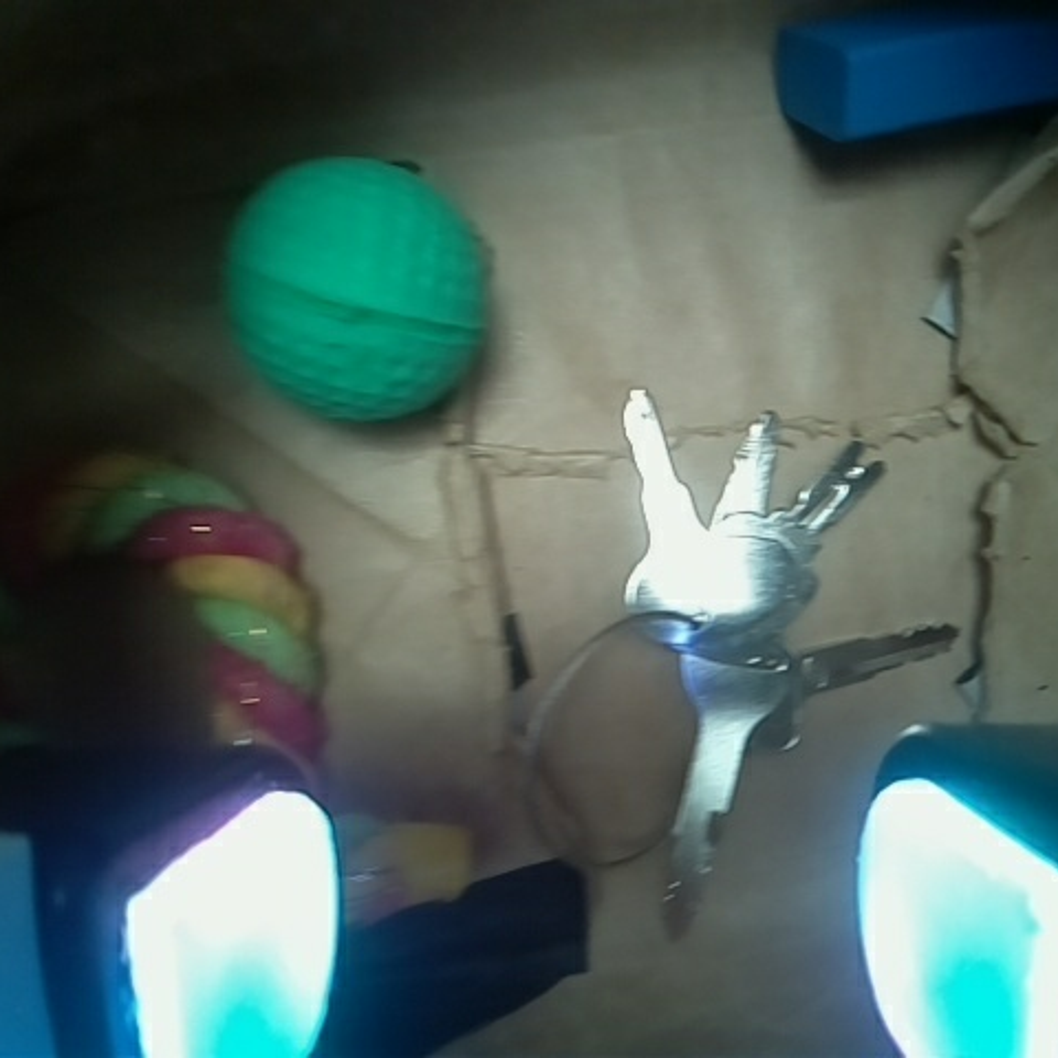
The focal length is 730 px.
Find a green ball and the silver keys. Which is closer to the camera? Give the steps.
Green ball: at (358, 287), depth ≈ 9.8 cm
Silver keys: at (721, 587), depth ≈ 14.2 cm
Compare the depths: 9.8 < 14.2
Closer to the camera: green ball
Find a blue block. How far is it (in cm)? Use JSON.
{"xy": [940, 69], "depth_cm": 11.6}
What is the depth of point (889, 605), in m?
0.15
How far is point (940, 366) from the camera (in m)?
0.15
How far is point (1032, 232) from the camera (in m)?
0.14
